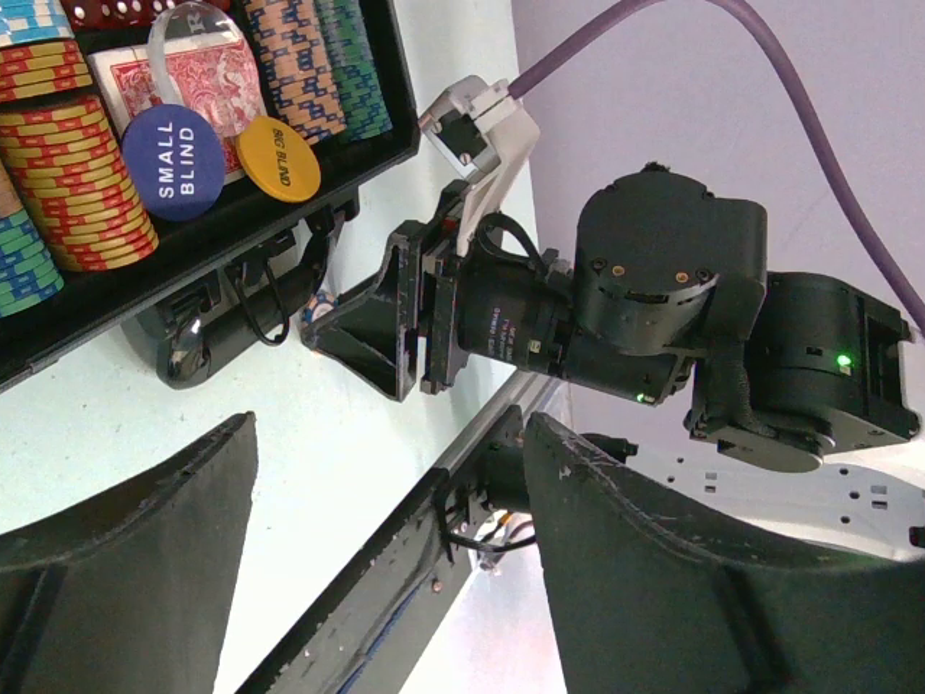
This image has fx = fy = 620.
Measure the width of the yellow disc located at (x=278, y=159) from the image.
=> About 0.044 m
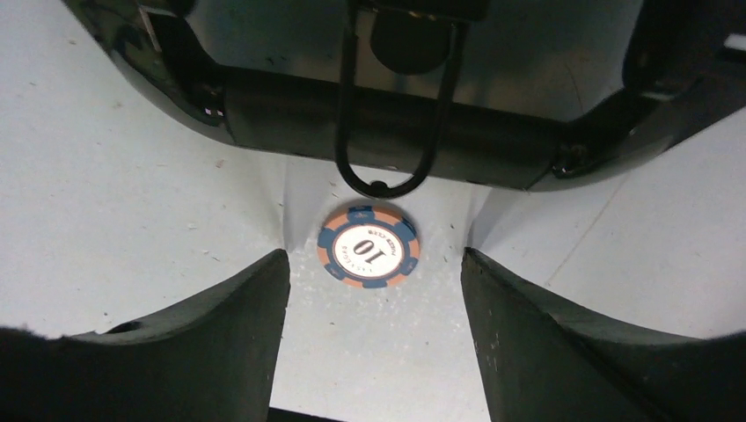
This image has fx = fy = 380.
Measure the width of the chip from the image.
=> About 0.039 m
